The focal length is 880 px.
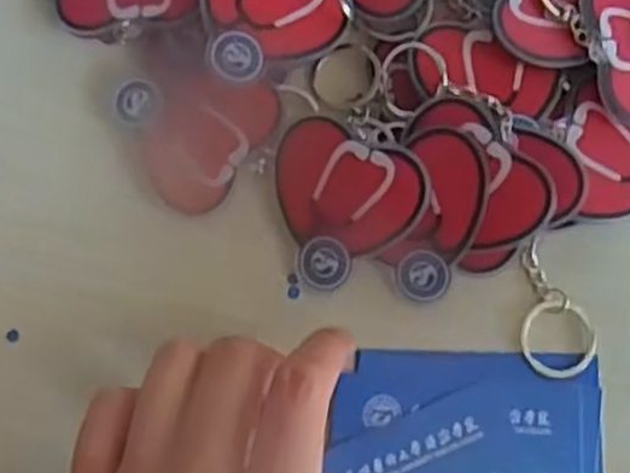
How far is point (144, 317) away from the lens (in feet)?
0.92

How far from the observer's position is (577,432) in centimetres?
28.0

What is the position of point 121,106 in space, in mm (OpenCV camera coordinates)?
(-64, -43, 289)

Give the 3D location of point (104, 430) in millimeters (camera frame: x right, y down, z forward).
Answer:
(-58, 53, 245)

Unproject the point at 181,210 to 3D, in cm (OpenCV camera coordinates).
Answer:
(-4.3, -0.8, 28.4)

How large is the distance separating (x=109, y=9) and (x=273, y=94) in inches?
2.41

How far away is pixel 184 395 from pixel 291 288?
0.06m

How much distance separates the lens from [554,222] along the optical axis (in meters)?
0.28

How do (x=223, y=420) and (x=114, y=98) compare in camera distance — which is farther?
(x=114, y=98)

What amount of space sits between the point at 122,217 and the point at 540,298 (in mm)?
139

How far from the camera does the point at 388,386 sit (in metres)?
0.28

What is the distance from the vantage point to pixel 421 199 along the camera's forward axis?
270 millimetres

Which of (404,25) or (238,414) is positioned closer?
(238,414)

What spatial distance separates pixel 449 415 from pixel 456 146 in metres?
0.09

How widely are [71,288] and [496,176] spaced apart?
139 millimetres

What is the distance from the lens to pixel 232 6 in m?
0.28

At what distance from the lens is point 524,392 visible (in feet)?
0.92

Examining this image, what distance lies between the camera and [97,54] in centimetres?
29.3

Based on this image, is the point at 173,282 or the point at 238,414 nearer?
the point at 238,414

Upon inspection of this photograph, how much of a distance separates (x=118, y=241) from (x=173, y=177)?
0.088 ft

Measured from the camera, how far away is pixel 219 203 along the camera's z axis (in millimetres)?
285
